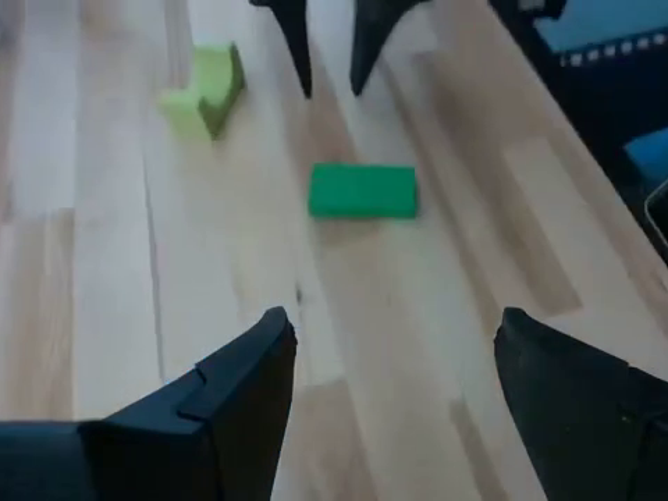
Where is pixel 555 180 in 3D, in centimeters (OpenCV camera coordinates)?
(13.5, -4.3, 26.8)

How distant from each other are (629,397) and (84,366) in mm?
244

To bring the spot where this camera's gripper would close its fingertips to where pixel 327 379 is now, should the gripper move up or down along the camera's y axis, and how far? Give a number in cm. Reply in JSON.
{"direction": "down", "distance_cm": 4.3}

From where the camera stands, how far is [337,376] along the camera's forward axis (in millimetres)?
222

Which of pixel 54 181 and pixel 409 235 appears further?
pixel 54 181

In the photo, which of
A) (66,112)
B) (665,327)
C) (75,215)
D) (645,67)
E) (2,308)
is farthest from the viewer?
(645,67)

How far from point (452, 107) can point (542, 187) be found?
81mm

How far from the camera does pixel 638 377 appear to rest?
0.068 m

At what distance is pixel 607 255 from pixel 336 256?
150 mm

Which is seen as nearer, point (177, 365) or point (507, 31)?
point (177, 365)

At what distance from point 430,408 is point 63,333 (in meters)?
0.195

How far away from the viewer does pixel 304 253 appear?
256 mm

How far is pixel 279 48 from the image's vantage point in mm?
340

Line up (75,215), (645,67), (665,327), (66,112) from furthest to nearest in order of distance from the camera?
(645,67) → (66,112) → (75,215) → (665,327)

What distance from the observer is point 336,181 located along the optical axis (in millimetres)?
264

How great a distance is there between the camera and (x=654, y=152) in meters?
0.323

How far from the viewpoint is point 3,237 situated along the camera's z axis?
0.902 ft

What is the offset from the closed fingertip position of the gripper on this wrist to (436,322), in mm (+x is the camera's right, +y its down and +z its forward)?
(39, 17, 122)

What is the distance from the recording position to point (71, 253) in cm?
26.6

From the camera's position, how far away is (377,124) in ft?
0.976

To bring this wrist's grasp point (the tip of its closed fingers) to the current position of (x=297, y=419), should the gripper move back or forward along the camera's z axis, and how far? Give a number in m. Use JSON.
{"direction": "forward", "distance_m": 0.105}

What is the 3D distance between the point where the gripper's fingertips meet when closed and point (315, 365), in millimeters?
124

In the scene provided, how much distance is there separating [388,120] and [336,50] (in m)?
0.079

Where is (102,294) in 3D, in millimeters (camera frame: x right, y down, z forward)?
(-128, 24, 252)

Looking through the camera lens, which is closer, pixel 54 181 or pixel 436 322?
pixel 436 322

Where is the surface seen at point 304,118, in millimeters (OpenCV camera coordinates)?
(-20, -88, 304)

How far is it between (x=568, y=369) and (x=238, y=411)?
0.177ft
